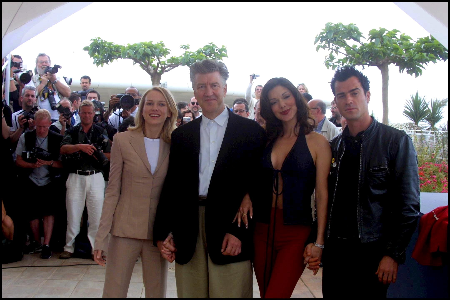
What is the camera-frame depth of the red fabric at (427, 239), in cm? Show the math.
Edge pixels: (437, 207), (434, 266)
Physical span across the line of sight ≈ 37.4 cm
Span in the image = √((437 − 434)² + (266 − 207)²) = 59 px
Focal length ≈ 350 px
Depth = focal length × physical span ÷ span in the image = 350 × 37.4 ÷ 59 = 221.9 cm
